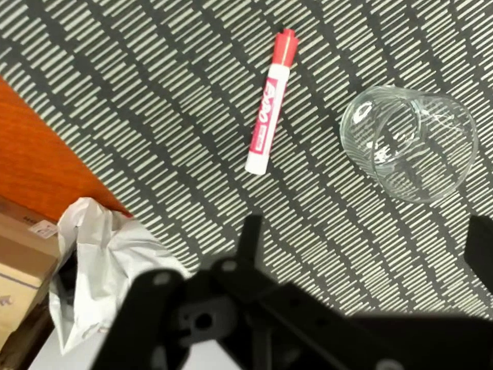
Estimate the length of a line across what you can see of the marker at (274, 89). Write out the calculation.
Actual size ≈ 12.0 cm
Opposite edges: (255, 174), (289, 29)
Apparent size = sqrt((289 - 255)^2 + (174 - 29)^2) = 149 px
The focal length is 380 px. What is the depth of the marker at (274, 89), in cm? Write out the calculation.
Depth = focal length * actual size / apparent size = 380 * 12.0 / 149 = 30.6 cm
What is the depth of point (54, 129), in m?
0.307
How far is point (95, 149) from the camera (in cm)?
31.5
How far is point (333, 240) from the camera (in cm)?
37.9
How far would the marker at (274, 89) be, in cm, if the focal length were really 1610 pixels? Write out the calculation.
Depth = focal length * actual size / apparent size = 1610 * 12.0 / 149 = 129.7 cm
